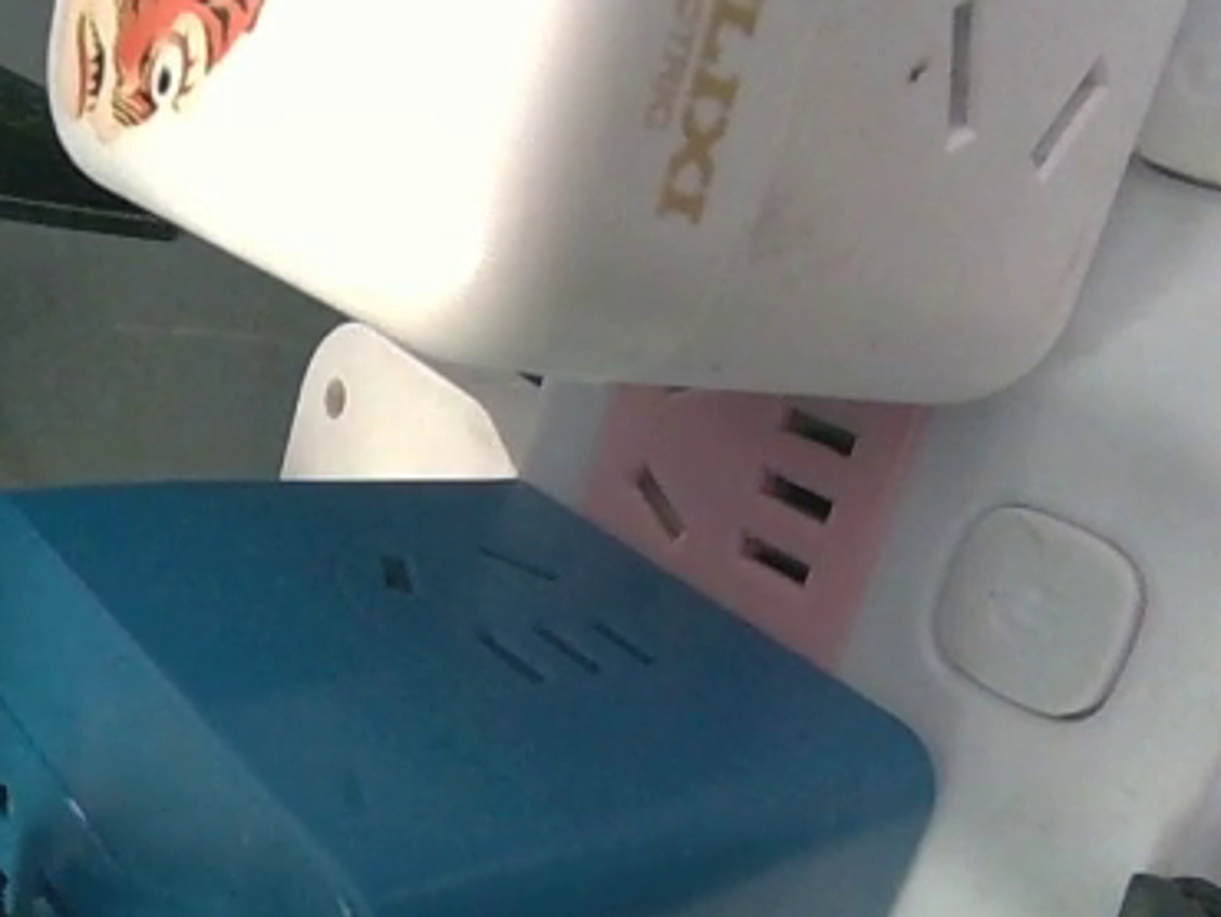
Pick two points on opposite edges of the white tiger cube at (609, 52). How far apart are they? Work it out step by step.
Real size ≈ 7.8 cm
Edge pixels: (51, 52), (1166, 52)
Size in pixels = 1166 − 51 = 1115 px
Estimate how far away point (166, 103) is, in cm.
7.9
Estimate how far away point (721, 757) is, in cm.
9.4
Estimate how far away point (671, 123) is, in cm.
6.1
